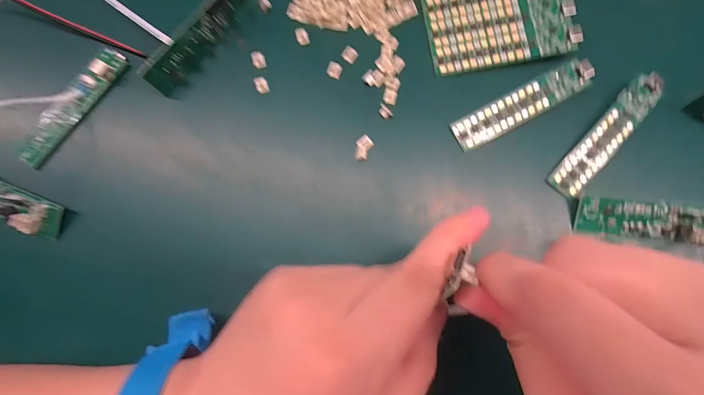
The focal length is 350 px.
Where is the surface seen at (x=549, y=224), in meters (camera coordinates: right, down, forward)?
(0.112, 0.015, 0.198)

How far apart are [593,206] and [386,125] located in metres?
0.125

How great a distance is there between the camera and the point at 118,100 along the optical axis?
219 mm

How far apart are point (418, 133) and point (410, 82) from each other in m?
0.035

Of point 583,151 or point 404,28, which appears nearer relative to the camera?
point 583,151

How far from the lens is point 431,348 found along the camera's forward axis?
0.424 feet

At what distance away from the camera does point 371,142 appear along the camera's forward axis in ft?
0.680

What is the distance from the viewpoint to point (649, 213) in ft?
0.633

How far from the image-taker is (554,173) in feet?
0.661

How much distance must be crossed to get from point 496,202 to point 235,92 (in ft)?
0.566

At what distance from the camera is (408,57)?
0.220 meters

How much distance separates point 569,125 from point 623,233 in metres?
0.070

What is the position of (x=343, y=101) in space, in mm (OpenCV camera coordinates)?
(-5, -59, 216)

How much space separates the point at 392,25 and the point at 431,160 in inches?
3.66

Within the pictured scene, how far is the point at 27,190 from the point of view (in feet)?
0.679

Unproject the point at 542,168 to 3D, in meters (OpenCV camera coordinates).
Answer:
(0.111, -0.017, 0.203)

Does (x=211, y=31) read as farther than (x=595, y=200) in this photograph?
Yes

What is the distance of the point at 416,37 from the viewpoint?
223 mm

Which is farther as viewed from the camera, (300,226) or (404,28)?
(404,28)

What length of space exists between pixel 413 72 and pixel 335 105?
53mm

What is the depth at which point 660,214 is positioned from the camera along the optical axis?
19.4 cm
